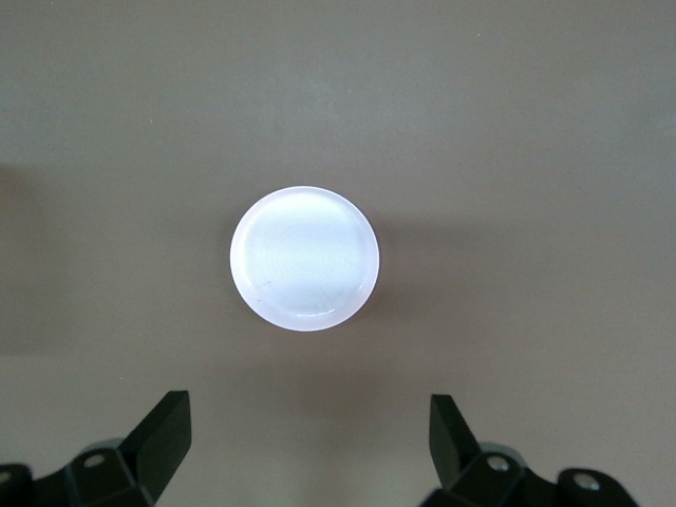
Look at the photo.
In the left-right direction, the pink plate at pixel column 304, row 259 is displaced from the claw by 3.1 cm to the left.
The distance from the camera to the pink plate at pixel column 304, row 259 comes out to 52.0 cm.
